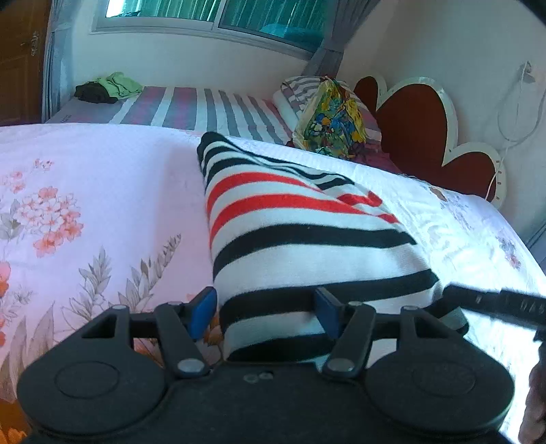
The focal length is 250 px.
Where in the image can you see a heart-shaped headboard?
(416, 136)

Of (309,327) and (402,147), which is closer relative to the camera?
(309,327)

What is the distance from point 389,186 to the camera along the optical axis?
478mm

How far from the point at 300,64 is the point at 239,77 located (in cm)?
47.2

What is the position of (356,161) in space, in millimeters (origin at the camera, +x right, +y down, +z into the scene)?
(471, -379, 1256)

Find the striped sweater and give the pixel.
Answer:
[300,238]

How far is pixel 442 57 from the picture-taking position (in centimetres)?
103.1

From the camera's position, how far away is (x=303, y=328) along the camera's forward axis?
0.427 ft

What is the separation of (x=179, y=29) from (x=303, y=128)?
1117mm

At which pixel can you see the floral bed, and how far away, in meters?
(85, 170), 0.242 meters

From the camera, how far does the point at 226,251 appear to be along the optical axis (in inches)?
6.40

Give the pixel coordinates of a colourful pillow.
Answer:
(331, 119)

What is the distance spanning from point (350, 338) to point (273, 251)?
87 millimetres

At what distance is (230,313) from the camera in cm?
13.7

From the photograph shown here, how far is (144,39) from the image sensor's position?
3.773 feet

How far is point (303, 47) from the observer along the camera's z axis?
4.955 ft

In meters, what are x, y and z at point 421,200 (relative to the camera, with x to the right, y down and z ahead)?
(0.345, -0.071, 0.491)

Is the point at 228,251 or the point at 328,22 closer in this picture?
the point at 228,251

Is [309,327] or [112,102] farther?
[112,102]

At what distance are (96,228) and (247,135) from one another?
3.317 feet

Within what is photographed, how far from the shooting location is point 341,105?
1.20m
